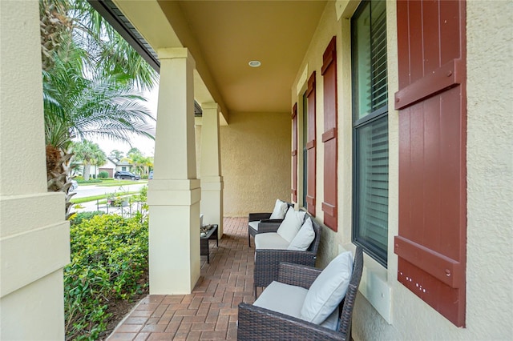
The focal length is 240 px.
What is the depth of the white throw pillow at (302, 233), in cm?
243.0
